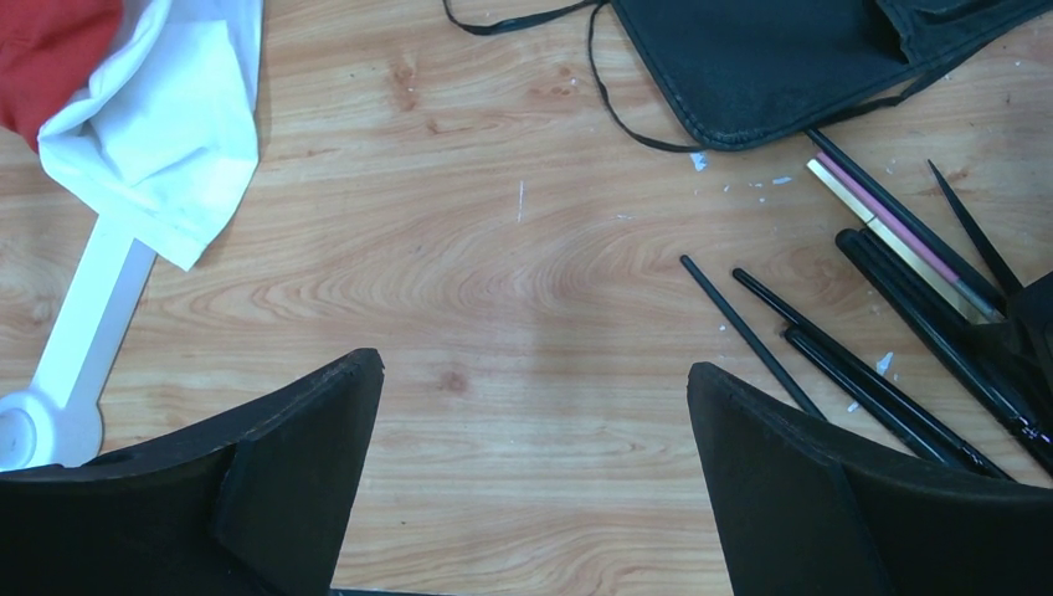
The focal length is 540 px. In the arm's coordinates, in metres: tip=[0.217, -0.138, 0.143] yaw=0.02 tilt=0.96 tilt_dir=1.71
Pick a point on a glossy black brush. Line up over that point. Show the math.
Glossy black brush: at (703, 279)
Spot straight below the gripper: (579, 359)
Offset right in the picture: about 0.062 m
Offset up in the picture: about 0.041 m
Picture right, in the arm's axes = (cos(yaw), sin(yaw)) = (cos(0.02), sin(0.02)) = (1.000, 0.020)
Picture up, in the arm's axes = (-sin(yaw), cos(yaw)) = (-0.020, 1.000)
Move = offset right * picture right + offset up * picture up = 0.062 * (1.000, 0.020) + 0.041 * (-0.020, 1.000) = (0.061, 0.042) m
Goal = tip + move = (0.217, -0.138) + (0.061, 0.042) = (0.278, -0.096) m
Distance to move = sqrt(0.061^2 + 0.042^2) = 0.074 m
Lined up before the move (within 0.02 m)? 0.074 >= 0.02, so no
